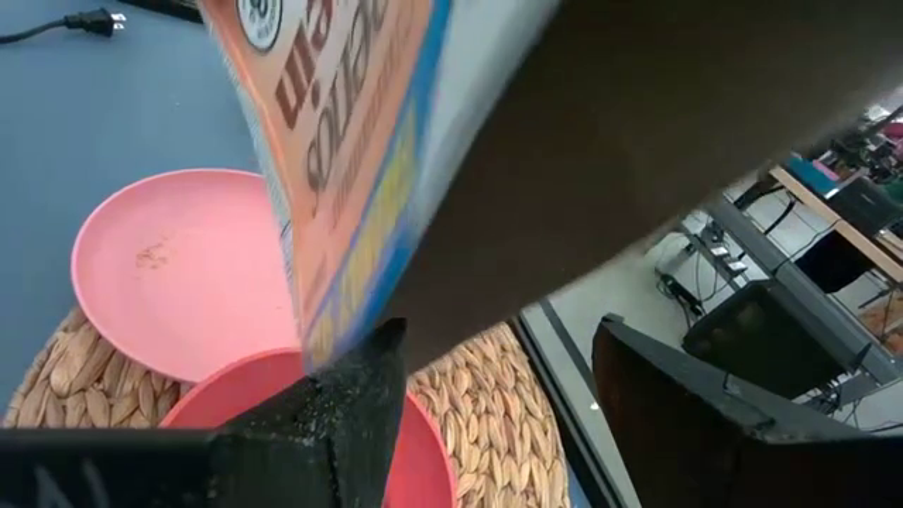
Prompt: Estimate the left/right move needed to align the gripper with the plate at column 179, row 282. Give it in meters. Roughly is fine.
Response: 0.20 meters to the left

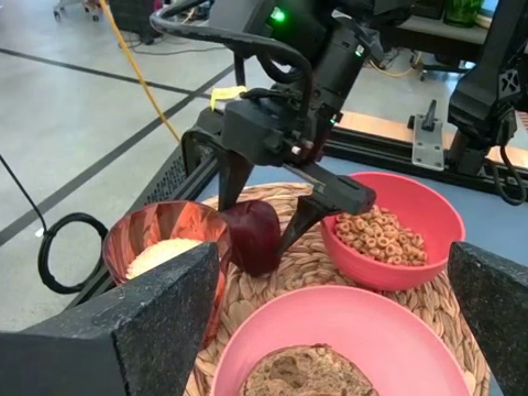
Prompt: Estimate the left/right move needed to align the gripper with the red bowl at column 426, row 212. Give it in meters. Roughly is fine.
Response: 0.13 meters to the right

